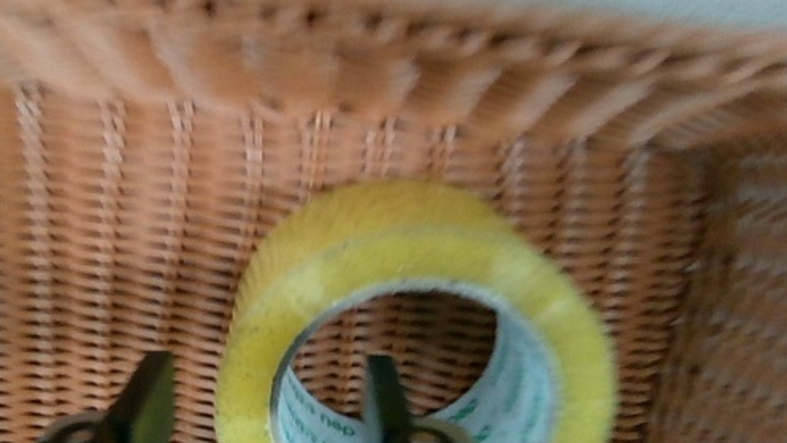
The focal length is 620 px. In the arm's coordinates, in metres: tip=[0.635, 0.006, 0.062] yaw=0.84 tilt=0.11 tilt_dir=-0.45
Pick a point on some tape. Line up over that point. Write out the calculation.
Tape: pixel (367, 240)
Spot straight below the gripper: (268, 394)
Gap right in the picture ≈ 0.027 m
Gap up in the picture ≈ 0.045 m
Picture right, in the arm's axes = (cos(yaw), sin(yaw)) = (cos(0.84), sin(0.84)) = (0.667, 0.745)
Picture up, in the arm's axes = (-sin(yaw), cos(yaw)) = (-0.745, 0.667)
Move = gap right × picture right + gap up × picture up = 0.027 × (0.667, 0.745) + 0.045 × (-0.745, 0.667) = (-0.016, 0.050) m
New position = tip + move = (0.635, 0.006) + (-0.016, 0.050) = (0.619, 0.056) m
Length of the move = √((-0.016)² + 0.050²) = 0.052 m
Lined up already (within 0.02 m)? 0.052 ≥ 0.02, so no
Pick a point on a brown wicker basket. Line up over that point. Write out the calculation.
Brown wicker basket: pixel (53, 148)
Spot straight below the gripper: (268, 394)
Gap right in the picture ≈ -0.071 m
Gap up in the picture ≈ 0.064 m
Picture right, in the arm's axes = (cos(yaw), sin(yaw)) = (cos(0.84), sin(0.84)) = (0.667, 0.745)
Picture up, in the arm's axes = (-sin(yaw), cos(yaw)) = (-0.745, 0.667)
Move = gap right × picture right + gap up × picture up = -0.071 × (0.667, 0.745) + 0.064 × (-0.745, 0.667) = (-0.095, -0.010) m
New position = tip + move = (0.635, 0.006) + (-0.095, -0.010) = (0.540, -0.004) m
Length of the move = √((-0.095)² + (-0.010)²) = 0.096 m
Lined up already (within 0.02 m)? 0.096 ≥ 0.02, so no
